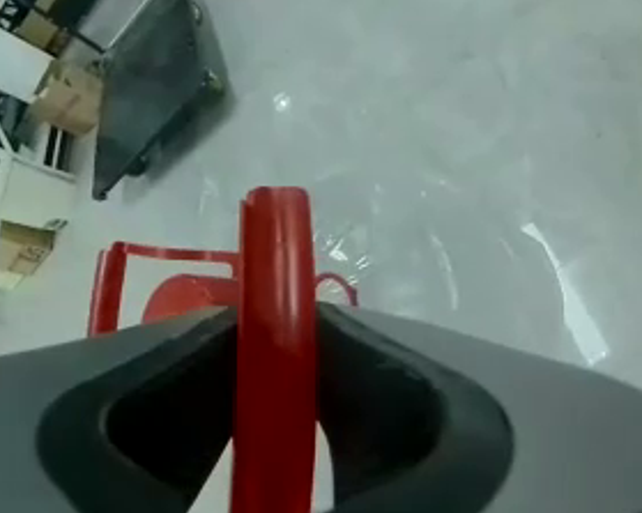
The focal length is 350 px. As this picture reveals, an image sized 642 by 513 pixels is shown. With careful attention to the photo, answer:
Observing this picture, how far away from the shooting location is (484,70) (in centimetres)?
57.6

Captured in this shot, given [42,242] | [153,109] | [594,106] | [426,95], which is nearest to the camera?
[594,106]

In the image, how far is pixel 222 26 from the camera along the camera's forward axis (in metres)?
1.087

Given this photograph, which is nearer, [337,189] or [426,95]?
[426,95]

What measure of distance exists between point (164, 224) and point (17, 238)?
113.7 cm

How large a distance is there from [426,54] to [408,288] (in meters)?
0.482

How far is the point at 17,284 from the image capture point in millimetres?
1961

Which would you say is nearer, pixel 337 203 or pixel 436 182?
pixel 436 182

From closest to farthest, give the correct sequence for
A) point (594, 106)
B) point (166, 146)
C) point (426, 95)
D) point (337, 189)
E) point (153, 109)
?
point (594, 106)
point (426, 95)
point (337, 189)
point (153, 109)
point (166, 146)

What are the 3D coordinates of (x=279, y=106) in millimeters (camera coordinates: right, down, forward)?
(-109, -392, 857)

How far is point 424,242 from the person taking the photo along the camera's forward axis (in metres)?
0.630

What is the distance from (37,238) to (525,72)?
2.184m

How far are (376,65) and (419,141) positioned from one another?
0.750ft

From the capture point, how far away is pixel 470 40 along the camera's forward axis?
58.9 centimetres

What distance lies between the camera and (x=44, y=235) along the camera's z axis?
1.608 metres

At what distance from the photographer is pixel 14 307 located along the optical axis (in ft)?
6.421

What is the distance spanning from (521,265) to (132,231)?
3.932 ft

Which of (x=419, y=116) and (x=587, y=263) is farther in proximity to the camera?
(x=419, y=116)

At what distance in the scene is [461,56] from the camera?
600mm

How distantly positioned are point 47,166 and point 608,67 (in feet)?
7.448

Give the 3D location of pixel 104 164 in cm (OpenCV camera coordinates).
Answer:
(-74.2, -27.6, 103.3)

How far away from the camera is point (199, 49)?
0.838 metres

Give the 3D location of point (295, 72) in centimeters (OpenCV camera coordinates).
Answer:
(-6.4, -48.9, 84.1)
